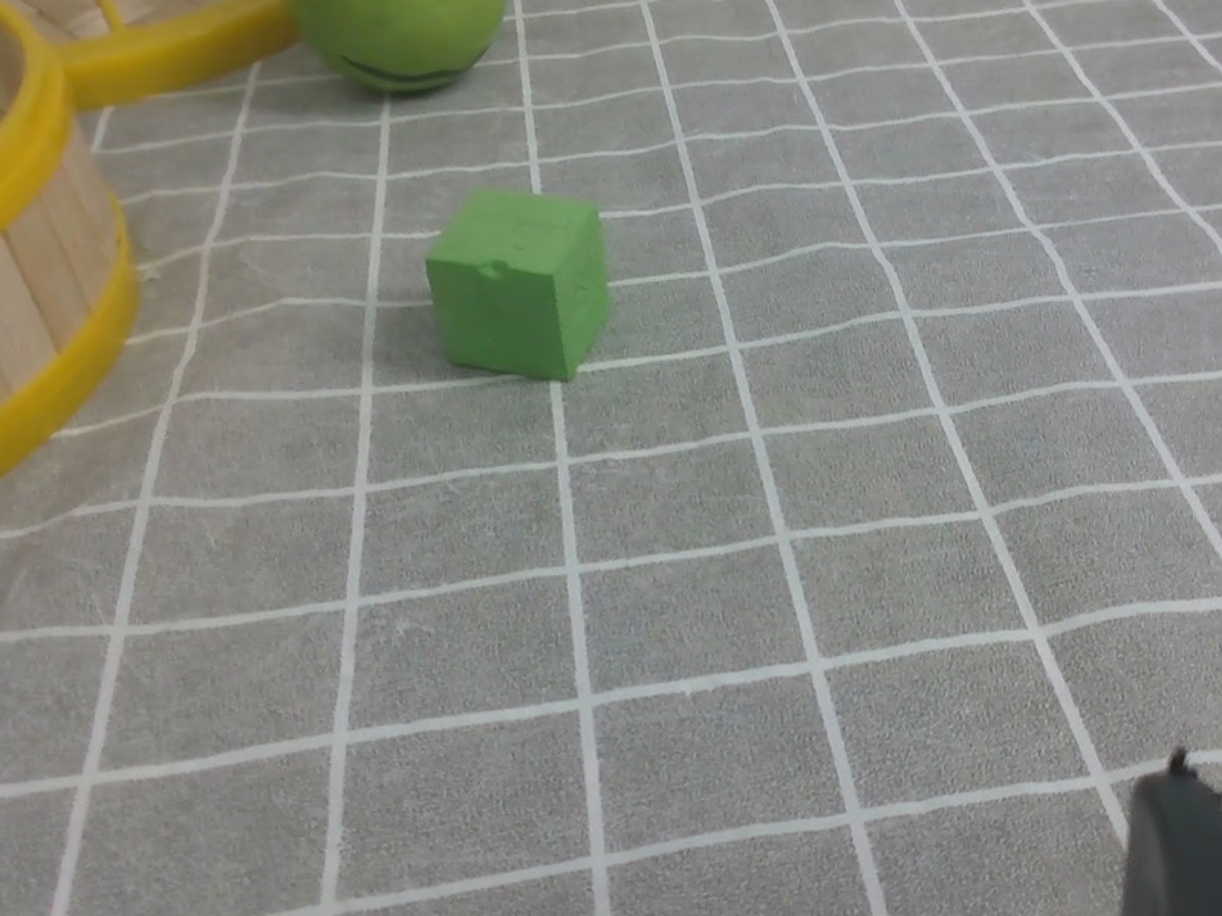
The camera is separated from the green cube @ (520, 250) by 34.3 cm.
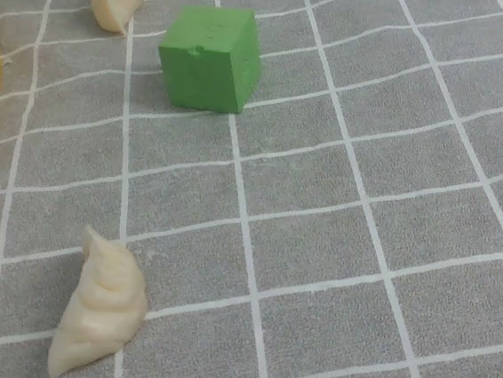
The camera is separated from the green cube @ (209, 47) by 34.6 cm.
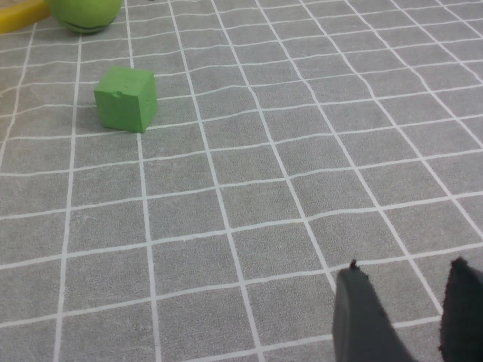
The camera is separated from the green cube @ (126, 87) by 34.3 cm.
